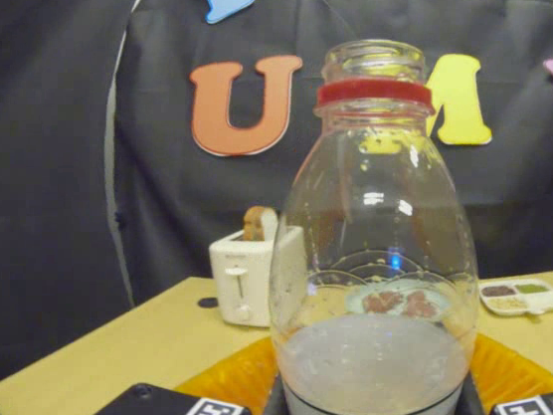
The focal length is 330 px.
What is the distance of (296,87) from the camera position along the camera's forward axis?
2.545 ft

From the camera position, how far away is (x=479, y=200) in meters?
0.66

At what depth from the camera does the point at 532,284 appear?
492 millimetres

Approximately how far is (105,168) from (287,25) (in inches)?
26.82

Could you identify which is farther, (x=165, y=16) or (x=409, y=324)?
(x=165, y=16)

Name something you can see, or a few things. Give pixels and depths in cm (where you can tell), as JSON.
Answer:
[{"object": "juice bottle", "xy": [372, 272], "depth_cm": 7.0}, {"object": "orange coaster", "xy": [509, 371]}]

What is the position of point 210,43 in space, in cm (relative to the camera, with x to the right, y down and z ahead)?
(-22.9, -53.8, 83.6)

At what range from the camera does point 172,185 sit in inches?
33.39

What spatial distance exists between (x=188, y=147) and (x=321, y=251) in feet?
2.70

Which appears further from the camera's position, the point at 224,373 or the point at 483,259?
the point at 483,259

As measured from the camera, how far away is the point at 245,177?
802mm

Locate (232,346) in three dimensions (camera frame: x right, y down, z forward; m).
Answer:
(-0.080, 0.237, 0.452)

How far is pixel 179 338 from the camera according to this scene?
1.595ft

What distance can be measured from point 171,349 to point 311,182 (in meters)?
0.48

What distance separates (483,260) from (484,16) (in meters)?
0.81

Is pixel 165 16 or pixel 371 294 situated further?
pixel 165 16

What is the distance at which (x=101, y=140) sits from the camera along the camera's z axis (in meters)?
0.82

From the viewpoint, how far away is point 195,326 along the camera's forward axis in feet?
1.74
